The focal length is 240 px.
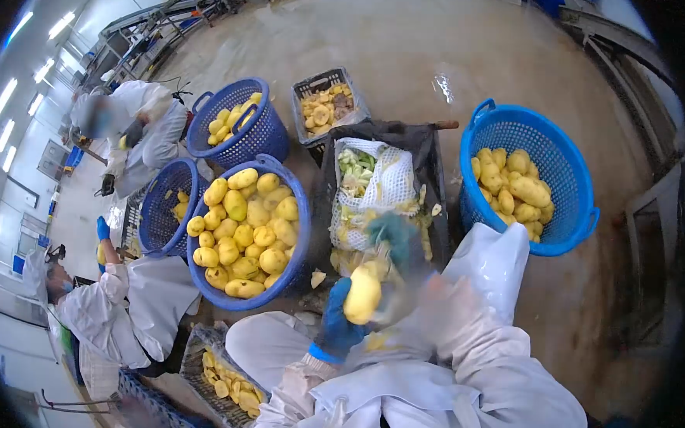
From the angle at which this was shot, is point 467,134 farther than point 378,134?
No

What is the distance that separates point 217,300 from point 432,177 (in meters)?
0.683

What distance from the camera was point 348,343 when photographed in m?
0.364

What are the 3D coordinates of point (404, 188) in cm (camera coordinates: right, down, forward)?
(17.7, -7.4, 67.0)

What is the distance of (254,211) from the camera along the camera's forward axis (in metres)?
0.713

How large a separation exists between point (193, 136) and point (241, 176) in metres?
0.529

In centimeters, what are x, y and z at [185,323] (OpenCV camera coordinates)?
(-82.4, 58.2, 96.1)

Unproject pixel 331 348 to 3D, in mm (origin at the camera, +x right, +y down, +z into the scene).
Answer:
(-17, 224, 354)

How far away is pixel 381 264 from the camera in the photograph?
39.3cm

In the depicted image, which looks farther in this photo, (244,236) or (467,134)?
(244,236)

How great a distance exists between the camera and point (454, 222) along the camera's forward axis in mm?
815

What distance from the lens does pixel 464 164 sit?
1.756ft

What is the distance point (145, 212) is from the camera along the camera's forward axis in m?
0.837

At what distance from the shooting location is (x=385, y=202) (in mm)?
699

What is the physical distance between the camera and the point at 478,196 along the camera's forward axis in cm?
52.2

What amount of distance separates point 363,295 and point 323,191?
0.422m

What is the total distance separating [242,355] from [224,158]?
2.461 ft

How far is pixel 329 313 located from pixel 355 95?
2.697 feet

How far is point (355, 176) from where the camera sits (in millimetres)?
733

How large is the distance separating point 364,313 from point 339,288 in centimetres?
5.9
